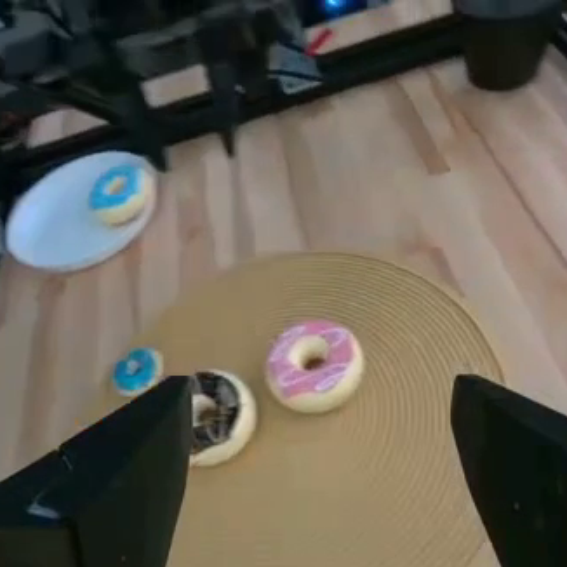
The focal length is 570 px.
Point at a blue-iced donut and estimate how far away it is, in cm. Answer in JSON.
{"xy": [138, 371], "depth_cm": 51.9}
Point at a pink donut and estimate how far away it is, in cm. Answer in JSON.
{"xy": [315, 359], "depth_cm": 48.1}
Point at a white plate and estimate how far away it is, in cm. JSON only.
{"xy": [61, 240], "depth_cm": 67.4}
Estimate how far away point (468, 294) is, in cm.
49.8
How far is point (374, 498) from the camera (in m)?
0.410
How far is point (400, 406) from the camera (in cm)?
44.8
